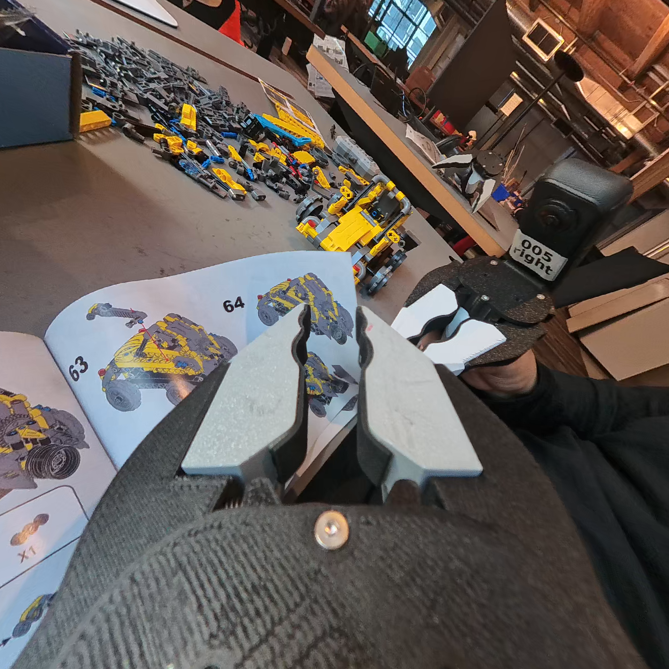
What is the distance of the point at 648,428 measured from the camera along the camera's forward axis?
0.823ft

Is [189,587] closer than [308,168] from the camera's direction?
Yes

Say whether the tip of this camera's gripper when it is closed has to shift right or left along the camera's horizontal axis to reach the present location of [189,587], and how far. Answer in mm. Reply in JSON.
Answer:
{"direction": "left", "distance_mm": 22}

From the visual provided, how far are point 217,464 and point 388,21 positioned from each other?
24.592 feet

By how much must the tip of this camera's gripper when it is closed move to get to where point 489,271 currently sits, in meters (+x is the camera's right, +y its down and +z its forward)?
(0.126, -0.036, 0.076)

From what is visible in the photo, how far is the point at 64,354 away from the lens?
0.410 feet

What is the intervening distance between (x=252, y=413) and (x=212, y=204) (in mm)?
248

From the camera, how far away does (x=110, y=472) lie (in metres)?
0.11

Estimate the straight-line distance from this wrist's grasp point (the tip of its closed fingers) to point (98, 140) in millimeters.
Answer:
242

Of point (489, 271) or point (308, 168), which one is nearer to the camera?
point (489, 271)

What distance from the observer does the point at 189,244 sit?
0.22 metres

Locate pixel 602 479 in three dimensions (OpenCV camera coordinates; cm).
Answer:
(21.6, 11.7, 22.6)

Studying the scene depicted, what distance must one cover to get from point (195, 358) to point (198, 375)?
0.40 inches

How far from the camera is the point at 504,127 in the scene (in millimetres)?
4872

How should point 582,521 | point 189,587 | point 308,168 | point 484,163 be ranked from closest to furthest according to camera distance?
point 189,587 < point 582,521 < point 308,168 < point 484,163

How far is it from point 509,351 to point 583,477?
0.444ft

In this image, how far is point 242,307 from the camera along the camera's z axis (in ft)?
0.61

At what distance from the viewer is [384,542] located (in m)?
0.05

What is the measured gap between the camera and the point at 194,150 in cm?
28.2

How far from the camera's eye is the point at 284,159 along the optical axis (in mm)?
402

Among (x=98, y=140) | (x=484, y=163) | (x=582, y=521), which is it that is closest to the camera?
(x=582, y=521)

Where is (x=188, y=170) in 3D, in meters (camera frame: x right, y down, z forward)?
(-0.135, -0.152, 0.259)

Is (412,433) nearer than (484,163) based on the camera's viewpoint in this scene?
Yes

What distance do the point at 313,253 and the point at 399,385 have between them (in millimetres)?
120

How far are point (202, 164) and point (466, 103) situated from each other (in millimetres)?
1564

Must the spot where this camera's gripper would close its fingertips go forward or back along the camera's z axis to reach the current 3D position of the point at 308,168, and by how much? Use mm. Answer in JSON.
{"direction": "forward", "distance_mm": 261}

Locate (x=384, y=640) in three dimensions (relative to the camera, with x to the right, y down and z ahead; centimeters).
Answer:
(0.7, 4.2, 3.9)
